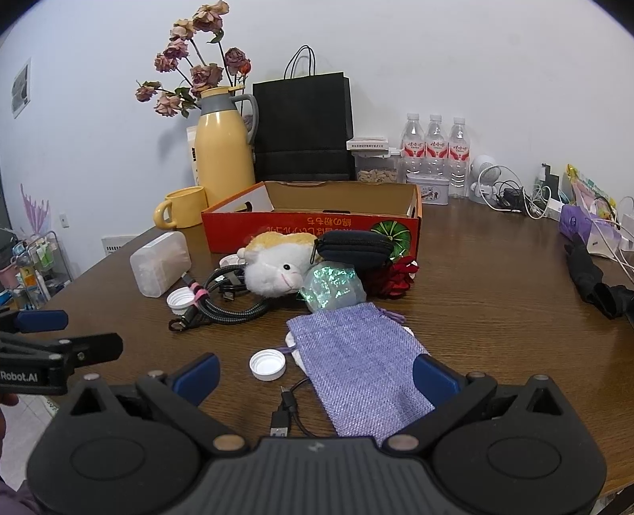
the spot at pixel (553,165) depth - 64.3 centimeters
measured depth of the spot at pixel (360,287) - 28.0 centimeters
d(the spot at pixel (216,120), the spot at pixel (190,298)) - 47.4 centimeters
the spot at pixel (124,110) distance from lens - 89.5 centimeters
the spot at pixel (179,169) to the spot at pixel (551,365) straight line - 112.1 centimeters
the spot at pixel (216,120) vs the spot at pixel (179,169) nearer - The spot at pixel (216,120)
